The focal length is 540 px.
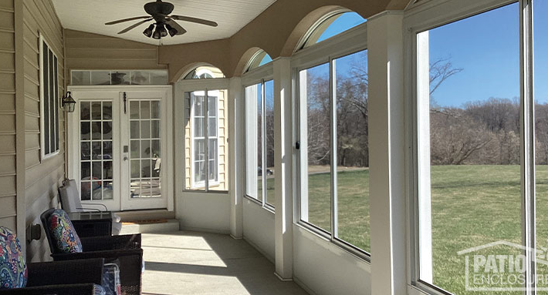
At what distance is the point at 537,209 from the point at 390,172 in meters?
1.07

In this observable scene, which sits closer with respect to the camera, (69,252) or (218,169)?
(69,252)

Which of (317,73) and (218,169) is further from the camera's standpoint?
(218,169)

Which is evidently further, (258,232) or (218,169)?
(218,169)

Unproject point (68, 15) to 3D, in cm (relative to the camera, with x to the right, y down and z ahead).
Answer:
(-260, -168, 682)

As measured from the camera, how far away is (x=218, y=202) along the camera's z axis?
8.11 metres

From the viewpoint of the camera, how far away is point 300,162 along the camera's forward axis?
530 cm

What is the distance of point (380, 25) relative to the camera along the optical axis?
3368mm

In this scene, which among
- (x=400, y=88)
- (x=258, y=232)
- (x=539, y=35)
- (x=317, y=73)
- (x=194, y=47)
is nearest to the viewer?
(x=539, y=35)

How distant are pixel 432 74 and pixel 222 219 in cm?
545

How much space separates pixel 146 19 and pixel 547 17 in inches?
176

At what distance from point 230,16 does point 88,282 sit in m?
3.84

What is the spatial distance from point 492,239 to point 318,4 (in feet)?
8.27

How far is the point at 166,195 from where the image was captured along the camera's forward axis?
8.58 m

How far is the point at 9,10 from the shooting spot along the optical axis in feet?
12.1

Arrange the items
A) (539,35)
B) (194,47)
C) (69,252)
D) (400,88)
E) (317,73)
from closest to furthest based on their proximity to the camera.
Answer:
(539,35), (400,88), (69,252), (317,73), (194,47)

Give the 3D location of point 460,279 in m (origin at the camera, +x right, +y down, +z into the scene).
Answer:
(1.01, 0.71, 2.89)

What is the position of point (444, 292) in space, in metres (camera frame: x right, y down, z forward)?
(0.96, 0.81, 2.98)

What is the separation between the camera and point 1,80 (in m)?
3.62

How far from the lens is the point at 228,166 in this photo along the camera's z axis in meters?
7.97

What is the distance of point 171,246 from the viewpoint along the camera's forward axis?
709 centimetres

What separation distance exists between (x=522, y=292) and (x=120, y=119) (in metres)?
7.06

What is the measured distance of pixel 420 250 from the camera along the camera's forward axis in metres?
3.23
